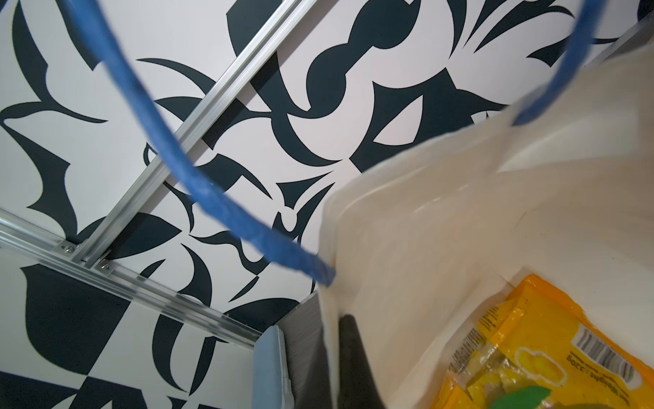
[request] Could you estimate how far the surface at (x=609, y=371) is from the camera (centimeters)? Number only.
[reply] 18.9
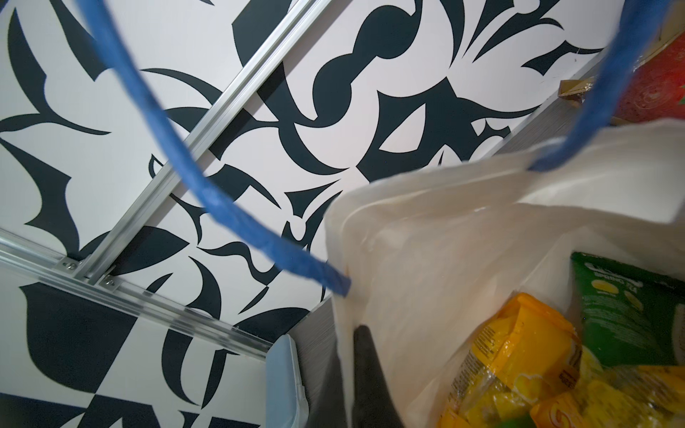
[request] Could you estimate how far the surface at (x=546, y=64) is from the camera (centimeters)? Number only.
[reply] 46.4
